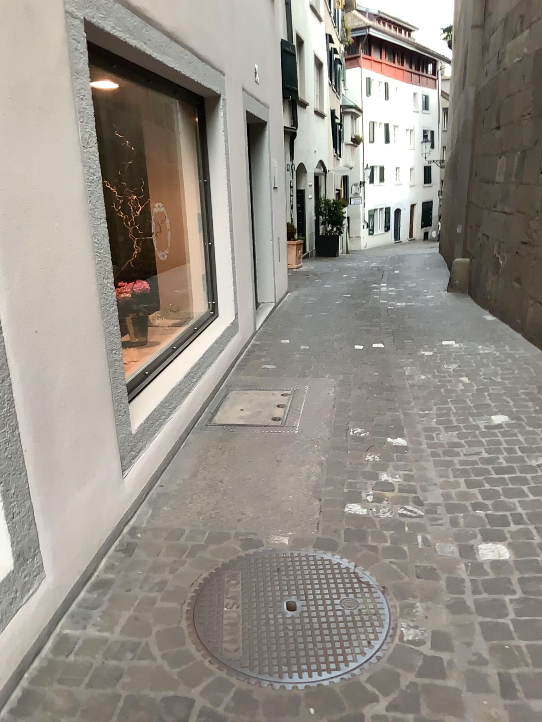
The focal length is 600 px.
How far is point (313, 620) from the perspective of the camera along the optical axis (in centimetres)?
206

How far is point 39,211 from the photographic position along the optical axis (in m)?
1.95

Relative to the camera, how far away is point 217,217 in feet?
15.8

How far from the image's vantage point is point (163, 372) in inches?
138

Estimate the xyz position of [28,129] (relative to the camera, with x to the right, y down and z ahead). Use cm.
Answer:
(-76, -72, 187)

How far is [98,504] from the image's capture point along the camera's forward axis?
2.38m

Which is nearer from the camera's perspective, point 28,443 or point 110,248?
point 28,443

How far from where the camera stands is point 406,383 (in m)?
4.40

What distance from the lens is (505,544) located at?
7.97 feet

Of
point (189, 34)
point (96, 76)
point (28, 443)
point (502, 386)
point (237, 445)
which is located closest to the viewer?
point (28, 443)

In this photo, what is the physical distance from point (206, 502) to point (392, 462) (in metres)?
1.03

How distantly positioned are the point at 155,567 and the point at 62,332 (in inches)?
38.6

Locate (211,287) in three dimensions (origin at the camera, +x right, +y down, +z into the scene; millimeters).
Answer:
(-494, -583, 4910)

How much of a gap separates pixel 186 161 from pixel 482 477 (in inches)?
121

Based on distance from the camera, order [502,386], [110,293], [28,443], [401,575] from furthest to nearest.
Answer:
[502,386], [110,293], [401,575], [28,443]

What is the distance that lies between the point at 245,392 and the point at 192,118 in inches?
82.6

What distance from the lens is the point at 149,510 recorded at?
9.03 ft

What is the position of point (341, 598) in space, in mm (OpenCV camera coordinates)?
(251, 863, 2166)

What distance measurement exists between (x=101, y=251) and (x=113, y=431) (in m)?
0.76

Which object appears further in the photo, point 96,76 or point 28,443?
point 96,76

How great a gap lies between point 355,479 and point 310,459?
0.32m

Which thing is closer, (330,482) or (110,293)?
(110,293)

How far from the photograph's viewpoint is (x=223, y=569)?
7.66 feet
